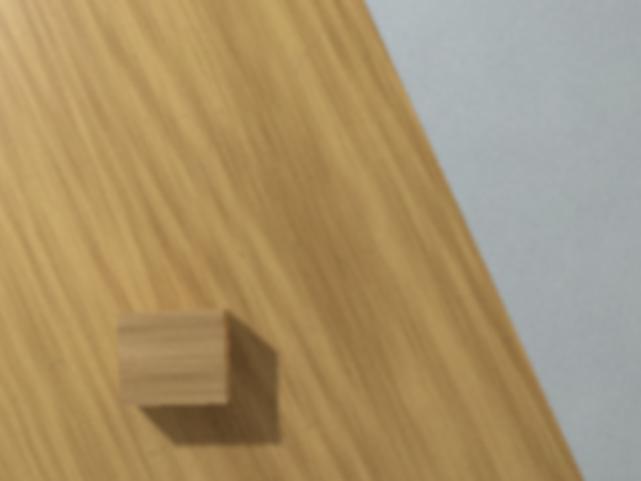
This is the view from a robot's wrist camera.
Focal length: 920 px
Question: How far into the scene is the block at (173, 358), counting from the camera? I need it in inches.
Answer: 11.5 in

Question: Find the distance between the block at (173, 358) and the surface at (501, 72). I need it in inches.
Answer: 5.7 in

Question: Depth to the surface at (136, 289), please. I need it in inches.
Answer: 12.3 in

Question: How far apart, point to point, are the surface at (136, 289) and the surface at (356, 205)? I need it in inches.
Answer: 3.2 in

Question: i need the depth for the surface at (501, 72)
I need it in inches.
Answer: 12.6 in

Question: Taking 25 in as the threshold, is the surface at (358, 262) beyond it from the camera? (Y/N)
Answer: N

